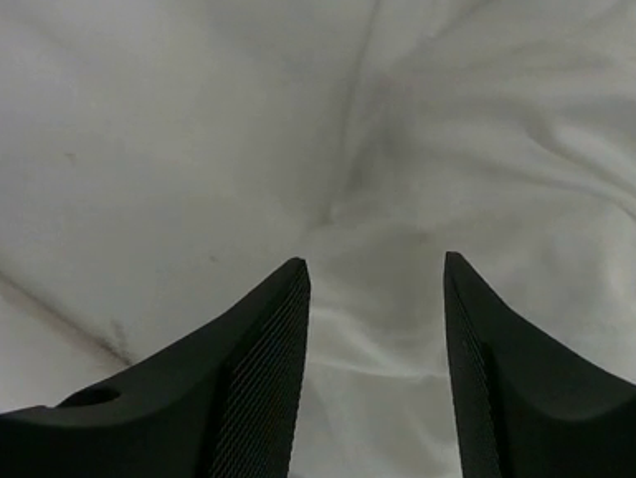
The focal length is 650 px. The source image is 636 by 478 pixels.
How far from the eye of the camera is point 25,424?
45 millimetres

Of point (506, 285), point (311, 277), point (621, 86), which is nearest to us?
point (621, 86)

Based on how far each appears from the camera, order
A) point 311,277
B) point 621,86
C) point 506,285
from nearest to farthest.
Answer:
1. point 621,86
2. point 506,285
3. point 311,277

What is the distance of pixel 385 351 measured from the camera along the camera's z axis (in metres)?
0.199

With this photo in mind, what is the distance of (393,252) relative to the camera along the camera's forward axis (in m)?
0.189

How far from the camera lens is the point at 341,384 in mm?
207

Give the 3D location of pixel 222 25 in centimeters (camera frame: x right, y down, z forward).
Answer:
(-2.8, -6.3, 19.1)

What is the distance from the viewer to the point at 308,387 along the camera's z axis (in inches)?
8.33

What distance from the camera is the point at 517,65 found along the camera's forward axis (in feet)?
0.541

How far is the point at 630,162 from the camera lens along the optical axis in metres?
0.161

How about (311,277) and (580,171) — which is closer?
(580,171)

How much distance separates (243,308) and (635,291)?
113 millimetres

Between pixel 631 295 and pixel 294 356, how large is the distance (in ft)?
0.322

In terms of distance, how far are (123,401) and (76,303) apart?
0.549 ft

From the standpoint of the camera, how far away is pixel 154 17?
0.198 meters

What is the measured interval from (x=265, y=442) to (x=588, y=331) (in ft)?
0.361

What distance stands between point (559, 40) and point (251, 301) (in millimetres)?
105

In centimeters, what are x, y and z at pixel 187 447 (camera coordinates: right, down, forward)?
(-1.3, 2.1, 7.0)

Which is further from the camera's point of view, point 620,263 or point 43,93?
point 43,93

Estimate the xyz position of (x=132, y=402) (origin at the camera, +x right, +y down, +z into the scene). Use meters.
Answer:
(-0.020, 0.018, 0.076)

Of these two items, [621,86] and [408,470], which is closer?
[621,86]

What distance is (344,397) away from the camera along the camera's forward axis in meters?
0.208

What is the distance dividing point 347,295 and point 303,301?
0.194ft
